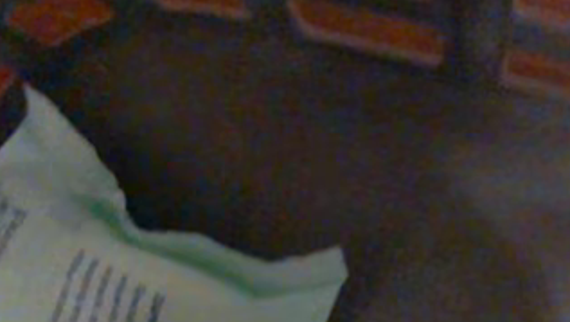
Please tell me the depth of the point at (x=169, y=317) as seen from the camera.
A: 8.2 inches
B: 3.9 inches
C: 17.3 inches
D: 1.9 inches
B
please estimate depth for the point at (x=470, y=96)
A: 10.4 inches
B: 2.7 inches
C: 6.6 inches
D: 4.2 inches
D
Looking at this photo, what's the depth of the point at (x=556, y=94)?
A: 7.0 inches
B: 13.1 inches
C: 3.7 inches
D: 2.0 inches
C
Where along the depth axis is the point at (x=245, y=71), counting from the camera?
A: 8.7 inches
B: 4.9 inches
B
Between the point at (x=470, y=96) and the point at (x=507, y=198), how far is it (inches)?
0.8 inches
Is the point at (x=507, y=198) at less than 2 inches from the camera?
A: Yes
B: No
B
